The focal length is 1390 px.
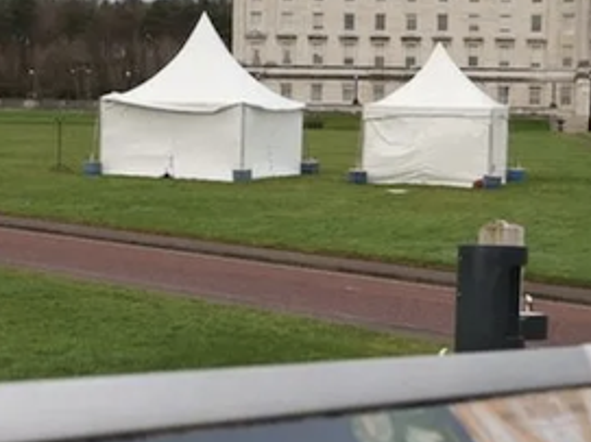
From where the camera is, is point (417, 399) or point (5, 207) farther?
point (5, 207)

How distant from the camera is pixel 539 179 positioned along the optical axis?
40.0m

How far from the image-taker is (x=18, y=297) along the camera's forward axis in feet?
50.1

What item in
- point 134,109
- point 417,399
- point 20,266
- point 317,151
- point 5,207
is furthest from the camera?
point 317,151

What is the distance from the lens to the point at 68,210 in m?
25.9

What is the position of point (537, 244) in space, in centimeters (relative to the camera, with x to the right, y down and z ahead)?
(383, 37, 2190)

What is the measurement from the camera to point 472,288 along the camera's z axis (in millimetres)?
7140

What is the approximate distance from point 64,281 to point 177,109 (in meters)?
20.6

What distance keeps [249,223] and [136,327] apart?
10955 mm

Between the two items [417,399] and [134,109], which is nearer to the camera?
[417,399]

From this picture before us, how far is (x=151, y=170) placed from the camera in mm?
36923

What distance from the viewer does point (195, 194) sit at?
100.0ft

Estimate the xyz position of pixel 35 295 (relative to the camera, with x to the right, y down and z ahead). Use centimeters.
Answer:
(-279, 81, 1542)

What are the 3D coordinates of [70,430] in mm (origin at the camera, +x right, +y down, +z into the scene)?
(-482, 452, 3046)

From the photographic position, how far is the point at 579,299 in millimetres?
16407

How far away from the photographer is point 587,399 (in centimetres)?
409

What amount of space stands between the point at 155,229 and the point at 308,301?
749 cm

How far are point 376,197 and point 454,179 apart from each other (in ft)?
16.9

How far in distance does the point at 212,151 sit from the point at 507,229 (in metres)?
29.0

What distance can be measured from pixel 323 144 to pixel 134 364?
5067 cm

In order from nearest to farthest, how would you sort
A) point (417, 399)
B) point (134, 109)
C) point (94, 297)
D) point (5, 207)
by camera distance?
point (417, 399) → point (94, 297) → point (5, 207) → point (134, 109)

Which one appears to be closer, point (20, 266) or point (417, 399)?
point (417, 399)

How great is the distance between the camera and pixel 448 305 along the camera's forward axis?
1589 cm
